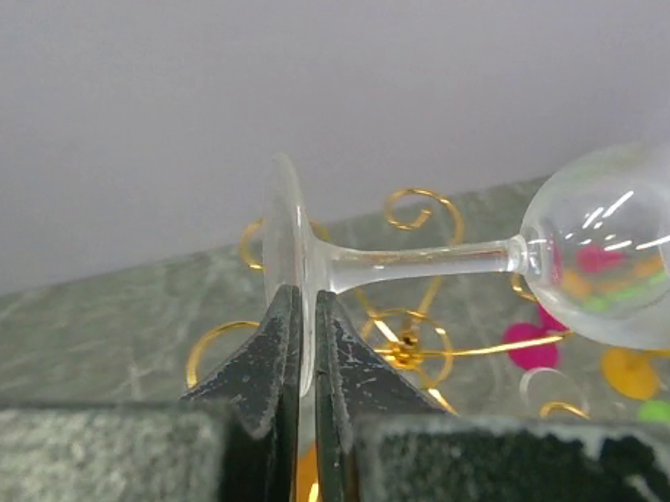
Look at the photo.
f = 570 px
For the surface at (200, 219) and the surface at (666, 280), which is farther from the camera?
the surface at (200, 219)
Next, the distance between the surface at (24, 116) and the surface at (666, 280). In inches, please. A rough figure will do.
22 inches
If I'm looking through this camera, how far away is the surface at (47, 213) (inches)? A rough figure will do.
25 inches
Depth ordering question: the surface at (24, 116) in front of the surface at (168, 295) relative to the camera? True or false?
true
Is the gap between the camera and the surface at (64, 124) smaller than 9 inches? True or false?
false
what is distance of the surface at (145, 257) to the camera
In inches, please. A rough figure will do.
29 inches
